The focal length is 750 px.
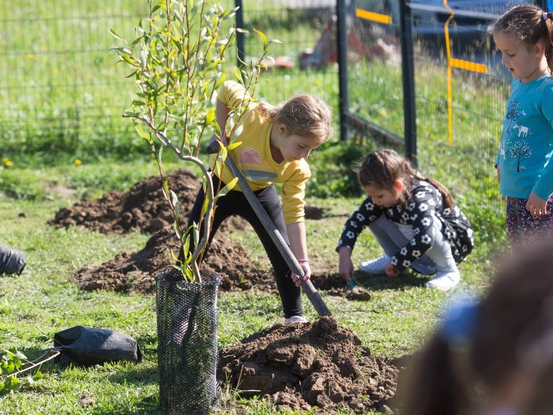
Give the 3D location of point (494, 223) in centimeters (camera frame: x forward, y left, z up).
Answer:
(576, -168, -13)

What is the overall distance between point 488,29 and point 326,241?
2436mm

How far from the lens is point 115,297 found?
4814mm

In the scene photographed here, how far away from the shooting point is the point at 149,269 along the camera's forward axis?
16.7ft

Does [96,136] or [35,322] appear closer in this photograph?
[35,322]

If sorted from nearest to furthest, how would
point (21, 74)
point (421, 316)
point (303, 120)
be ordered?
1. point (303, 120)
2. point (421, 316)
3. point (21, 74)

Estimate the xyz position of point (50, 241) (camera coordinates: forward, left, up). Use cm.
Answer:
(603, 181, -27)

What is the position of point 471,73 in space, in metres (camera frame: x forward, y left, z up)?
(5.90, -1.54, 1.06)

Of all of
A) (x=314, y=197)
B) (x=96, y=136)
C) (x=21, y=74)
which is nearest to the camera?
(x=314, y=197)

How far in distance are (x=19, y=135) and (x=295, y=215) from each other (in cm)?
580

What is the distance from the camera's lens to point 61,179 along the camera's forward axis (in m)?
7.80

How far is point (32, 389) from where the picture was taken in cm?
347

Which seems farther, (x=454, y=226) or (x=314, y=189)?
(x=314, y=189)

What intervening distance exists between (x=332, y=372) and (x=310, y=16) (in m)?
6.97

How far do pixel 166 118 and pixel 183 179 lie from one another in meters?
3.59

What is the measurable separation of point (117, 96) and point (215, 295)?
23.4 feet

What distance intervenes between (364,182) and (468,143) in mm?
1676

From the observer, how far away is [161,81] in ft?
10.3

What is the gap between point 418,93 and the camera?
22.7ft

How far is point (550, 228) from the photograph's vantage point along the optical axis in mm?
3947

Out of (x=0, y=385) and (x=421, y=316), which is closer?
(x=0, y=385)

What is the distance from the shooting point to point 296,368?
337cm

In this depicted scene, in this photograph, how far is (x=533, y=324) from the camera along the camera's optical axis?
75 cm
